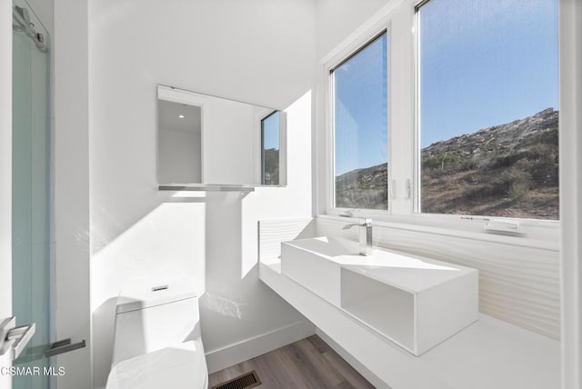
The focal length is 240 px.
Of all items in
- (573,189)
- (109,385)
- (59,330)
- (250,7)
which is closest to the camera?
(573,189)

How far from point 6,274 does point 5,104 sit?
0.45 meters

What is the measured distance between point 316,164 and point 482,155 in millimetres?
1150

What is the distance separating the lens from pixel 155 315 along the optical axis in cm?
127

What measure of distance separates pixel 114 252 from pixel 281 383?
49.5 inches

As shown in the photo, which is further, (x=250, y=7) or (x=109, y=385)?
(x=250, y=7)

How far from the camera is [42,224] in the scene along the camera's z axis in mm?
1056

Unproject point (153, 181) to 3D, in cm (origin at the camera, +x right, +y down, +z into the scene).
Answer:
(-81, -8, 143)

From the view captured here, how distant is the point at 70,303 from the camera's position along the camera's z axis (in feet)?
3.90

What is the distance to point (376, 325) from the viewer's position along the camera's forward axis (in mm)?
910

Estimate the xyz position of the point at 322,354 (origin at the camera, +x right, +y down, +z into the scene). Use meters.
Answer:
(0.23, 1.17, 1.78)

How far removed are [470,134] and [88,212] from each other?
1909mm

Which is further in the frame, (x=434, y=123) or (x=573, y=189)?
(x=434, y=123)

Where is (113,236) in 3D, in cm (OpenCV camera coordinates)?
(-97, 23, 133)

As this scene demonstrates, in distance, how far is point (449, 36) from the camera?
1.21 m

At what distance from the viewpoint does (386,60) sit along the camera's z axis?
1.53m

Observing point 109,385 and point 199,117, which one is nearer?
point 109,385

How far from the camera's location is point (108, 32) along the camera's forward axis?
133 centimetres

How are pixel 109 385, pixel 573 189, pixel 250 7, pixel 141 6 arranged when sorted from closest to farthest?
pixel 573 189 < pixel 109 385 < pixel 141 6 < pixel 250 7

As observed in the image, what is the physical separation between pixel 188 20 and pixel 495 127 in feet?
5.93

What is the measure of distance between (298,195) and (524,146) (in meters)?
1.32

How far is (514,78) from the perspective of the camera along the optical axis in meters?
1.00

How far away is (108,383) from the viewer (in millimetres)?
990
